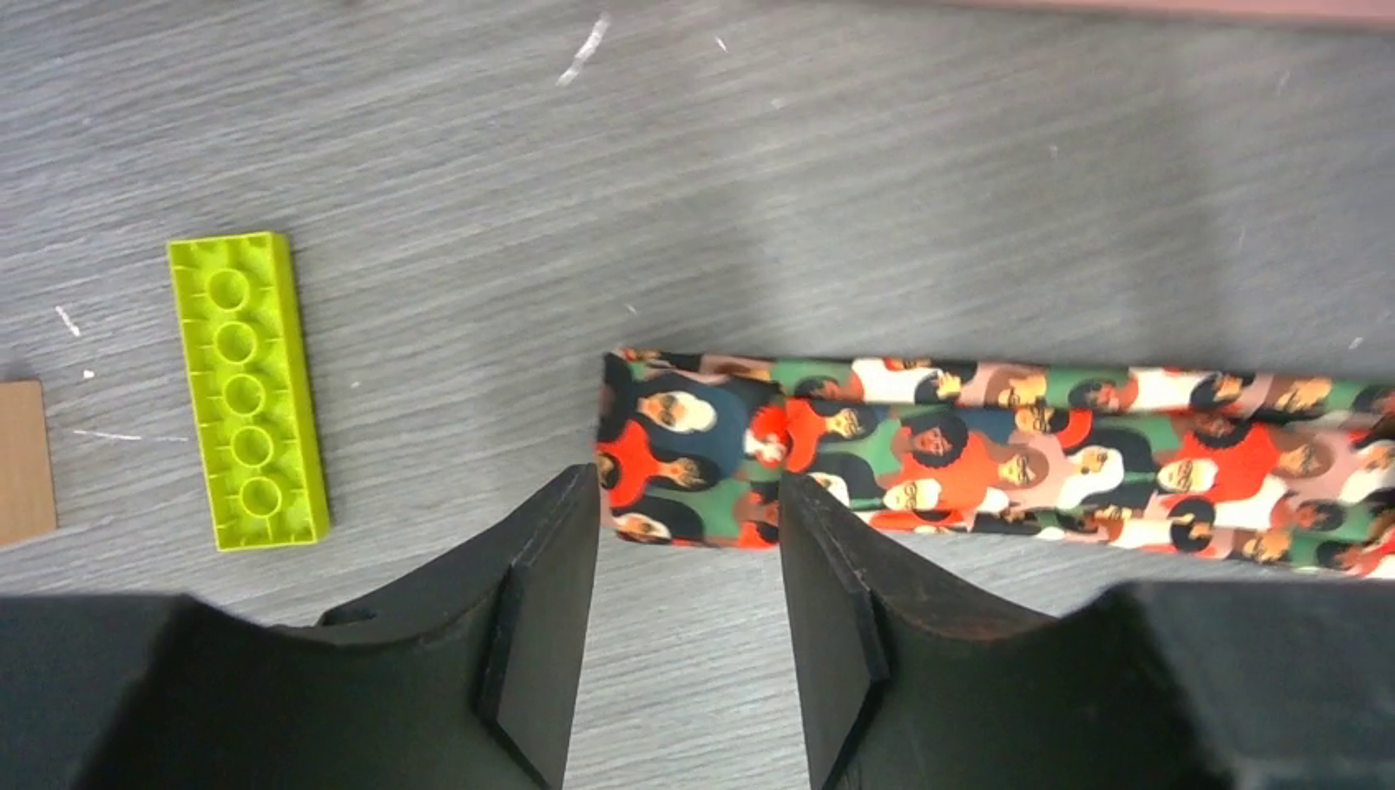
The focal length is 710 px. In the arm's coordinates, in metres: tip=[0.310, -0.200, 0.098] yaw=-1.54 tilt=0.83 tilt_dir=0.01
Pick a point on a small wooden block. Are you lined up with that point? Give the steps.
Small wooden block: pixel (27, 476)
Where the gripper would land if lowered vertically: (683, 459)
Gap right in the picture ≈ -0.207 m
Gap up in the picture ≈ -0.010 m
Picture right, in the arm's axes = (cos(yaw), sin(yaw)) = (cos(-1.54), sin(-1.54)) = (0.031, -1.000)
Picture up, in the arm's axes = (-sin(yaw), cos(yaw)) = (1.000, 0.031)
Move = gap right * picture right + gap up * picture up = -0.207 * (0.031, -1.000) + (-0.010) * (1.000, 0.031) = (-0.016, 0.207) m
Goal = tip + move = (0.310, -0.200) + (-0.016, 0.207) = (0.294, 0.007) m
Distance to move = sqrt((-0.016)^2 + 0.207^2) = 0.208 m
Lined up (within 0.02 m)? 0.208 >= 0.02, so no
